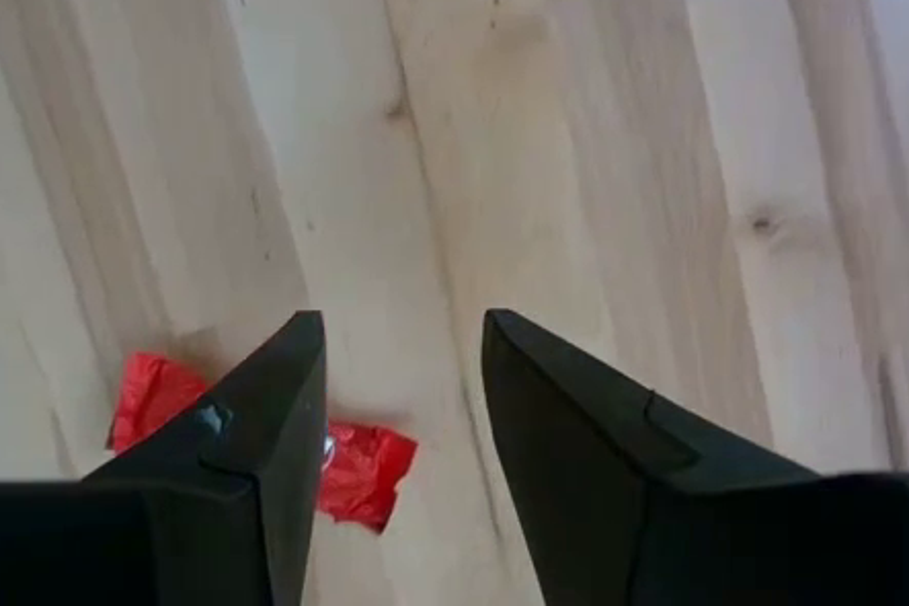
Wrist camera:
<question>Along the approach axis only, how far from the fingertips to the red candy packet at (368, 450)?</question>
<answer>6.9 cm</answer>
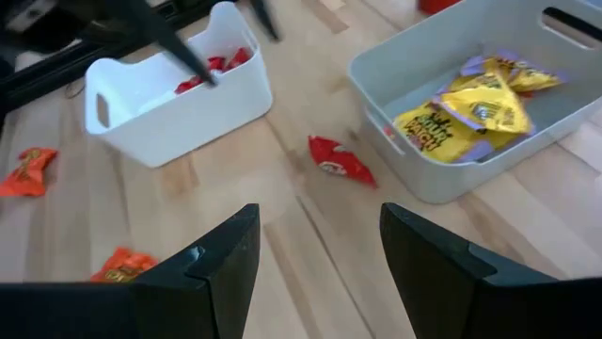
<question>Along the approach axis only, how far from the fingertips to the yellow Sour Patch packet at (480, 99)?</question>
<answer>16.3 cm</answer>
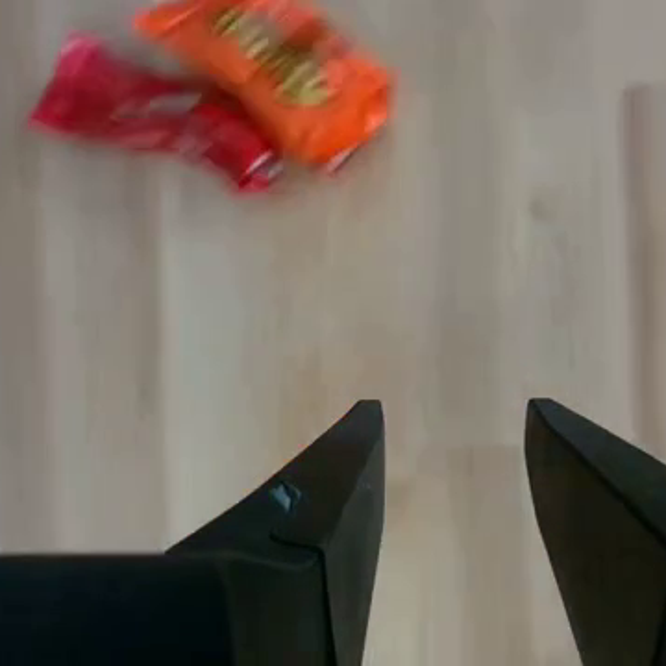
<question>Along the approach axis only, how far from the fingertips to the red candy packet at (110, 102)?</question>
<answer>12.8 cm</answer>
